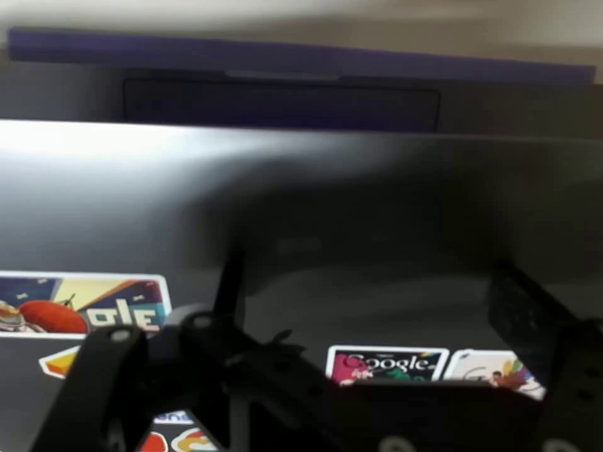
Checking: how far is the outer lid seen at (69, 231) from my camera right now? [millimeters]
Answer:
It's roughly 145 millimeters from the lens.
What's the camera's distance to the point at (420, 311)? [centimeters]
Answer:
About 17.0 centimeters.
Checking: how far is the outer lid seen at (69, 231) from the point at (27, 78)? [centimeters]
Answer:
~8.4 centimeters
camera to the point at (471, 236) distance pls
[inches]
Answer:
Maybe 6.0 inches.
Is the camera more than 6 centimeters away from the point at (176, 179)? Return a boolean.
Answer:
true
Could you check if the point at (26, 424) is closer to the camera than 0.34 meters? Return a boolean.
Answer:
true
